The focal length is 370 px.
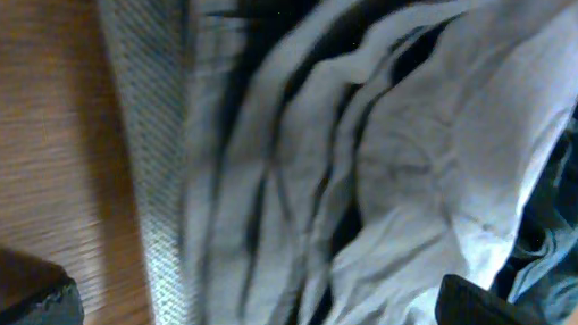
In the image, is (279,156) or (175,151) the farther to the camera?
(279,156)

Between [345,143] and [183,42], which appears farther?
[345,143]

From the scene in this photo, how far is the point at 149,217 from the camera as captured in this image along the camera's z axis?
105mm

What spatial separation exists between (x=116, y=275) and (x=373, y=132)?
4.38 inches

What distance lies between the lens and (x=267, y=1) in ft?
0.354

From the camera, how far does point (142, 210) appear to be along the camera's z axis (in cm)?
10.3

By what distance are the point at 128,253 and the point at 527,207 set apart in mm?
369

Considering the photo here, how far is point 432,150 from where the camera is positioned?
0.184m

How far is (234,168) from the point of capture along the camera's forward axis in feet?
0.391

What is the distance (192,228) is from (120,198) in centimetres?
2.6

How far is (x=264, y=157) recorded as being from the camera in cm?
12.5

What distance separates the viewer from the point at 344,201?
15.5cm

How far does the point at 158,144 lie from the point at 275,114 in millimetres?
40

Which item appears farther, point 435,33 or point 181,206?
point 435,33

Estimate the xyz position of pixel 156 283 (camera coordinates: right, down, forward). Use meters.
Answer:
(-0.041, 0.037, 0.111)

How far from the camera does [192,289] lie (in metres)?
0.121

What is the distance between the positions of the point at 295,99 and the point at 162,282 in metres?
0.073

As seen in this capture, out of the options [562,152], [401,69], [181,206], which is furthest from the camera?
[562,152]

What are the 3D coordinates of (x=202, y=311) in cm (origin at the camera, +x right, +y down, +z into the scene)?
(-3.0, 5.2, 12.6)

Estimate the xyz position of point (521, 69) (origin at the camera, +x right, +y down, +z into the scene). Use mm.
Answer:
(129, -52, 214)

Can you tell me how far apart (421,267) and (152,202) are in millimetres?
139

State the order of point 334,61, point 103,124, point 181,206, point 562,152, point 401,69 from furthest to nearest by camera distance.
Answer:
point 562,152, point 401,69, point 334,61, point 181,206, point 103,124

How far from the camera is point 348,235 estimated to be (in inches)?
6.20
